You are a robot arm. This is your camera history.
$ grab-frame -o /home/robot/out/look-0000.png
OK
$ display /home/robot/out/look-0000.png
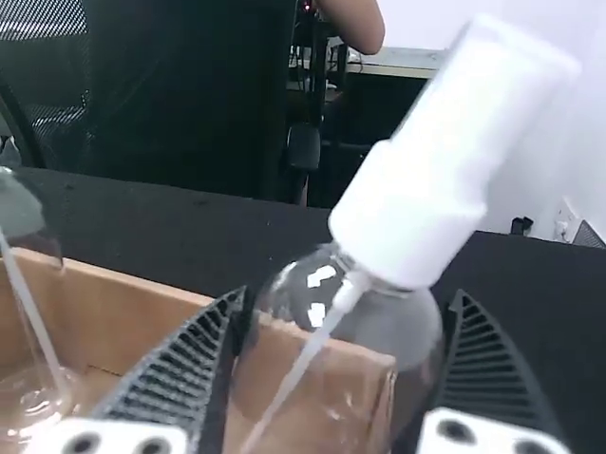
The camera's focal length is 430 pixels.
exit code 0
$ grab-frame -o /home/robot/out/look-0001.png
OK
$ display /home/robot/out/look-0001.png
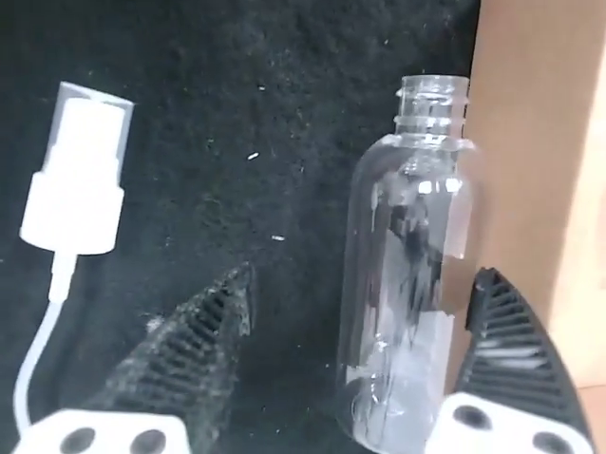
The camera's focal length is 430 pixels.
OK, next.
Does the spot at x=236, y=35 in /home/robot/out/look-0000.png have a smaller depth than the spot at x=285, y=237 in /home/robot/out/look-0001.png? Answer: Nope.
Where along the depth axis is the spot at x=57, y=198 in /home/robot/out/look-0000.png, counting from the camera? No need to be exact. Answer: ~12 inches.
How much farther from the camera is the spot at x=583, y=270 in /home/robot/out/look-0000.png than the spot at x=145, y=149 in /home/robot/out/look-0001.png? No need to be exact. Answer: 6 inches.
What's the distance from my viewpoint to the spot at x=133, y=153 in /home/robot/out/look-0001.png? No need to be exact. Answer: ~5 inches.
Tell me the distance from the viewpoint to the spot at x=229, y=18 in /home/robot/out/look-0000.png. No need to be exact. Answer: ~20 inches.
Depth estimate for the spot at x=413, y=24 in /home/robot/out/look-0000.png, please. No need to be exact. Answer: ~55 inches.
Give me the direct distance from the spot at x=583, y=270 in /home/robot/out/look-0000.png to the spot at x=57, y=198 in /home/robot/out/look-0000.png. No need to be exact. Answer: ~14 inches.
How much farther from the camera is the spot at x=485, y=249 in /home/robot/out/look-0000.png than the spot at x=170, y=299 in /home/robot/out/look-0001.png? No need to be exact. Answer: 6 inches.
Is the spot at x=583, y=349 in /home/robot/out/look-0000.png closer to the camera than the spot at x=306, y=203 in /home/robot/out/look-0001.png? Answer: Nope.
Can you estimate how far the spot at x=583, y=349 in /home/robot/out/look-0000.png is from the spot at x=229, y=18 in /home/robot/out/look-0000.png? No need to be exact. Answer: ~19 inches.
